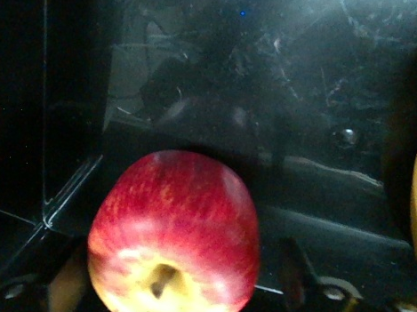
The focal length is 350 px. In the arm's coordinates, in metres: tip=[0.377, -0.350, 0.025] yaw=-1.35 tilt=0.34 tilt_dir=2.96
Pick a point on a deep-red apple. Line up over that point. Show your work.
Deep-red apple: at (174, 242)
Spot straight below the gripper: (184, 258)
Gap right in the image ≈ 0.003 m
Gap up in the image ≈ 0.038 m
Image right, in the arm's axes = (cos(yaw), sin(yaw)) = (cos(-1.35), sin(-1.35)) = (0.219, -0.976)
Image up, in the arm's axes = (-sin(yaw), cos(yaw)) = (0.976, 0.219)
Move = gap right × image right + gap up × image up = 0.003 × (0.219, -0.976) + 0.038 × (0.976, 0.219) = (0.038, 0.005) m
Goal = tip + move = (0.377, -0.350) + (0.038, 0.005) = (0.415, -0.345) m
Distance to move = √(0.038² + 0.005²) = 0.038 m
Lined up to begin with (within 0.02 m)? 0.038 ≥ 0.02, so no
